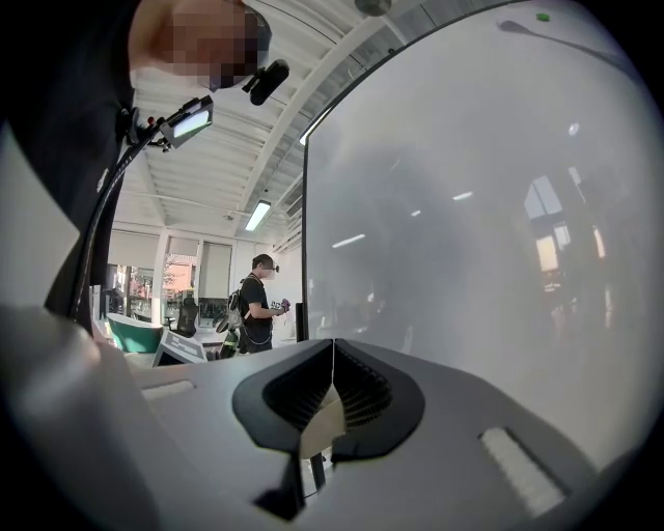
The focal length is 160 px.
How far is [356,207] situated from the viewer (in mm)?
269

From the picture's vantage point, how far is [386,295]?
21.0 centimetres

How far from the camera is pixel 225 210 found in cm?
250.9

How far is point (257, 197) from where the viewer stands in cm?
252.2

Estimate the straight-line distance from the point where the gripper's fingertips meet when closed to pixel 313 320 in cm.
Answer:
23.9

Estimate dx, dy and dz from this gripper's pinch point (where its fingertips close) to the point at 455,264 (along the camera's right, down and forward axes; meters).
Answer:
(0.140, -0.051, 0.039)

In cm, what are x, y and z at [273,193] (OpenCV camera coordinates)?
(-104.8, -121.0, 247.9)

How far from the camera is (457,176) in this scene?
5.67 inches

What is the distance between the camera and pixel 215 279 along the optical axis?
11.362 ft

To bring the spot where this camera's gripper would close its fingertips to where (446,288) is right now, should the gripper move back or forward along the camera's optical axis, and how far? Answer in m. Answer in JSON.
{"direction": "forward", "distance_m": 0.045}

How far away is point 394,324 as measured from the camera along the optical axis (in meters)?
0.195

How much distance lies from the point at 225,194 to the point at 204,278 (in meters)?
2.331

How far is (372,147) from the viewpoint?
0.247m

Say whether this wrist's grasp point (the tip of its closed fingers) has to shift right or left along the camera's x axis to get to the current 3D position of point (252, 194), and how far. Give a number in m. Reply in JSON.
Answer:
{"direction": "left", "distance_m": 1.404}

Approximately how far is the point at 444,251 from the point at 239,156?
2452 millimetres

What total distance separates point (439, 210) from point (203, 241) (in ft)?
15.389

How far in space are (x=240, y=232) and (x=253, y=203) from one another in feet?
4.340

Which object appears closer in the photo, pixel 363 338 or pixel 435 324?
pixel 435 324

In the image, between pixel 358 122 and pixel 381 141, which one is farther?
pixel 358 122

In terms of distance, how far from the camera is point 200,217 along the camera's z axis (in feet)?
9.157

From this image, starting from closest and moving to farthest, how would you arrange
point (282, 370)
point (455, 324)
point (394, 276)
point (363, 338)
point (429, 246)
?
point (282, 370) < point (455, 324) < point (429, 246) < point (394, 276) < point (363, 338)

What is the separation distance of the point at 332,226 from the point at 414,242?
6.84 inches

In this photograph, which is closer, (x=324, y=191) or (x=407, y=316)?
(x=407, y=316)

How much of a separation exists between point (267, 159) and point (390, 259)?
79.97 inches

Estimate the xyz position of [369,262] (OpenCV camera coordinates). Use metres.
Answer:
(0.055, -0.001, 0.237)

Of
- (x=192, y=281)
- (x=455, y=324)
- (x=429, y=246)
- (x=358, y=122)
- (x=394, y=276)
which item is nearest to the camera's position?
(x=455, y=324)

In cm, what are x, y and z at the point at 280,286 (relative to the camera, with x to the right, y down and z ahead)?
(-135.1, 59.5, 382.4)
